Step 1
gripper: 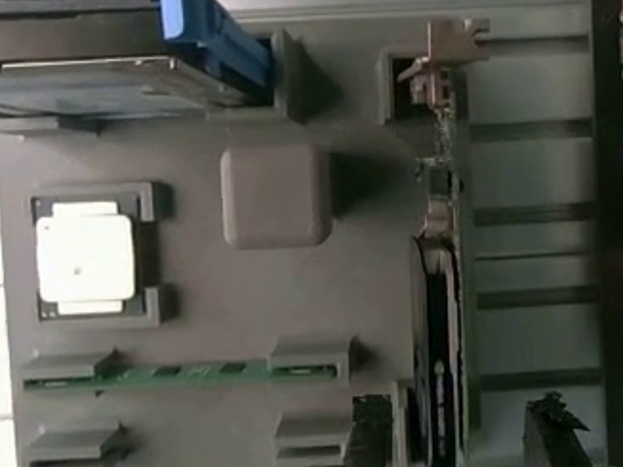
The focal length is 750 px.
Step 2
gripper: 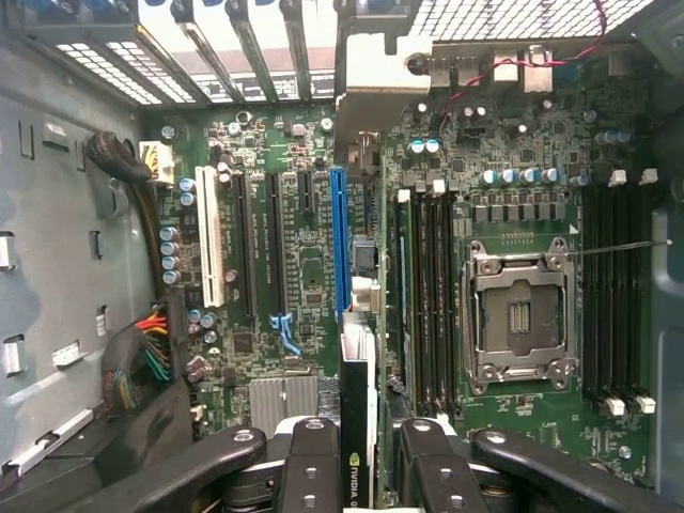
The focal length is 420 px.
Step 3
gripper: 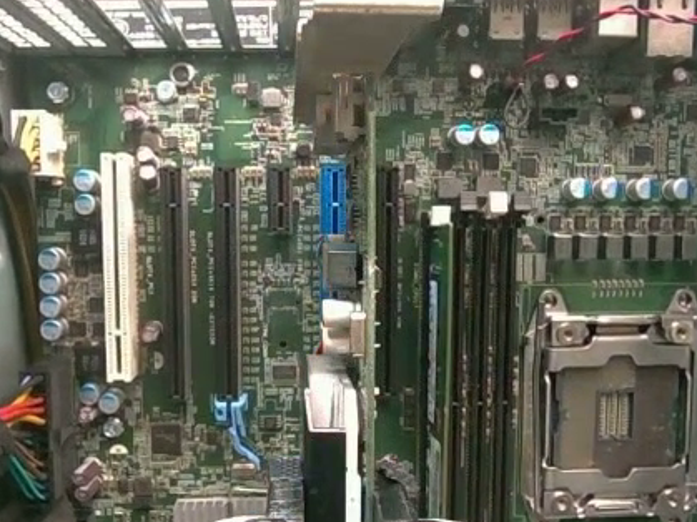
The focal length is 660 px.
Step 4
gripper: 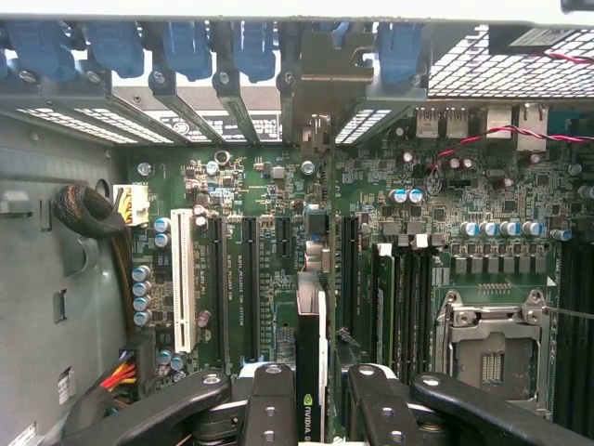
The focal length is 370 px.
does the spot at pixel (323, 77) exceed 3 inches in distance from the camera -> Yes.
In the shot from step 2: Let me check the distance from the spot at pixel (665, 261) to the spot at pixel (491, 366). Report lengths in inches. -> ~5.3 inches.
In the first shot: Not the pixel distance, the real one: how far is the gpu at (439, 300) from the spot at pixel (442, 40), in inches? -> ~3.8 inches.
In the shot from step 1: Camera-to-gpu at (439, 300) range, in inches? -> ~10.7 inches.
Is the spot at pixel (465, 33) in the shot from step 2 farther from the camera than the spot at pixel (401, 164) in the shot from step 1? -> No.
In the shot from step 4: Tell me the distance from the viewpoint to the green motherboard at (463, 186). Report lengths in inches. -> ~9.0 inches.
